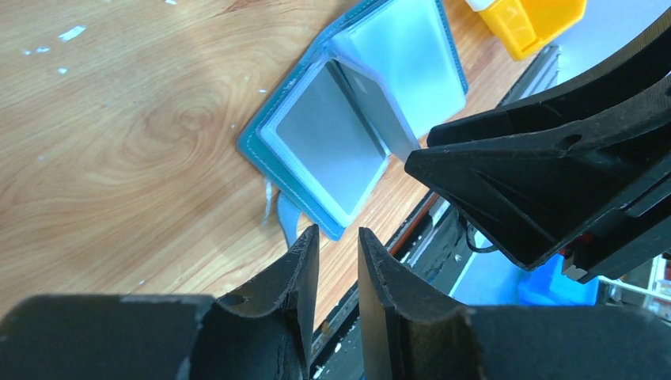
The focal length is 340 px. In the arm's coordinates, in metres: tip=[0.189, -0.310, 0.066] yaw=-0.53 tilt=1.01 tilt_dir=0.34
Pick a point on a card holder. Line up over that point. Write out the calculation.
Card holder: at (373, 86)
Where the gripper would land: (261, 209)
Offset right in the picture ≈ 0.041 m
Offset up in the picture ≈ 0.067 m
Picture right, in the arm's axes = (cos(yaw), sin(yaw)) = (cos(-0.53), sin(-0.53)) = (0.863, -0.506)
Picture up, in the arm's axes = (-sin(yaw), cos(yaw)) = (0.506, 0.863)
Move = offset right · picture right + offset up · picture up = 0.041 · (0.863, -0.506) + 0.067 · (0.506, 0.863) = (0.069, 0.037) m
New position = tip + move = (0.189, -0.310) + (0.069, 0.037) = (0.258, -0.273) m
Length of the move = √(0.069² + 0.037²) = 0.078 m
Lined up already (within 0.02 m)? 0.078 ≥ 0.02, so no
